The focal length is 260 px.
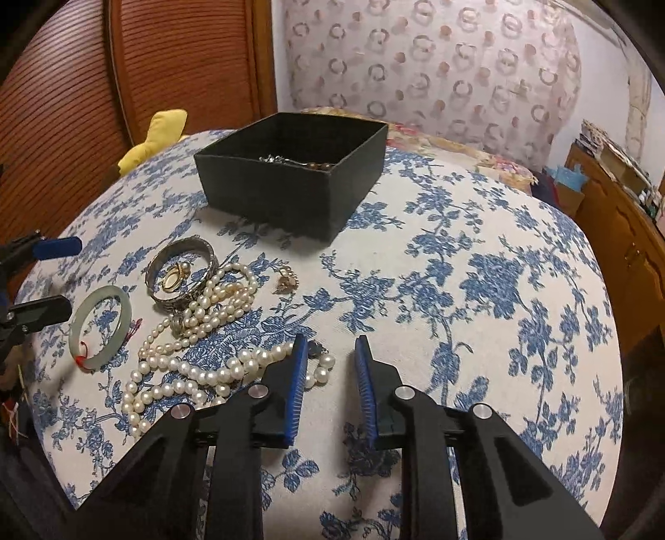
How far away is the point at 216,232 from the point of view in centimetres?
19.3

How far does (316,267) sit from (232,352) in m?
0.076

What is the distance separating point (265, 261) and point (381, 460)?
14.0 centimetres

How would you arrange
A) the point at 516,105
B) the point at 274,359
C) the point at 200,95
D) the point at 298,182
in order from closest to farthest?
1. the point at 274,359
2. the point at 298,182
3. the point at 200,95
4. the point at 516,105

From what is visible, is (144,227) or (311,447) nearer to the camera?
(311,447)

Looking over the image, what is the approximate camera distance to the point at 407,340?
0.438 feet

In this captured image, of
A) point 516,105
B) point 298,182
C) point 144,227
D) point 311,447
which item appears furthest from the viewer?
point 516,105

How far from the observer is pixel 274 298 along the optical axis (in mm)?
153

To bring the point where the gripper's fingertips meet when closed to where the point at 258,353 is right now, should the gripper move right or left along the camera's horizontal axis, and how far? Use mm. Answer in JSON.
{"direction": "left", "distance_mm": 39}

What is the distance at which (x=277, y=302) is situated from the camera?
0.150 meters

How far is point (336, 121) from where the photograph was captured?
0.734ft

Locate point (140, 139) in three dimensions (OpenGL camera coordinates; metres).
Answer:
(-0.668, 0.491, -0.607)

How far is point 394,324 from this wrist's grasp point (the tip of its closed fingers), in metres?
0.038

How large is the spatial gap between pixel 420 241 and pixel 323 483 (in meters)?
0.167

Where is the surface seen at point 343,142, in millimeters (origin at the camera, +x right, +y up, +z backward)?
(13, 142, -237)

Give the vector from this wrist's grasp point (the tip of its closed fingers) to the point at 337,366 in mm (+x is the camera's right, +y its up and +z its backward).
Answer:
(2, -8, 4)

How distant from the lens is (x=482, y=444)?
0.167 ft

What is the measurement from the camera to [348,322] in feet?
0.464

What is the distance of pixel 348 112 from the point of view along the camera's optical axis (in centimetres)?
120.9

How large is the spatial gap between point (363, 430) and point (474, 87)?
2.085 m

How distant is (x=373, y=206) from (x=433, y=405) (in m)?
0.174

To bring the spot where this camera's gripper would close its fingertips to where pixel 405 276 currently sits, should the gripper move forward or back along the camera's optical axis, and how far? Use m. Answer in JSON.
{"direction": "forward", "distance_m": 0.033}

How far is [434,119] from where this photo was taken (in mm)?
1554

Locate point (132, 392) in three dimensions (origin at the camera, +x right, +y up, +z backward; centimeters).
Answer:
(-11.8, -6.7, -10.7)

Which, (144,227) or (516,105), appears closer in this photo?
(144,227)

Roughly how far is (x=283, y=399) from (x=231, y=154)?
0.221 m

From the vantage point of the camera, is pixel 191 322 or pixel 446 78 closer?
pixel 191 322
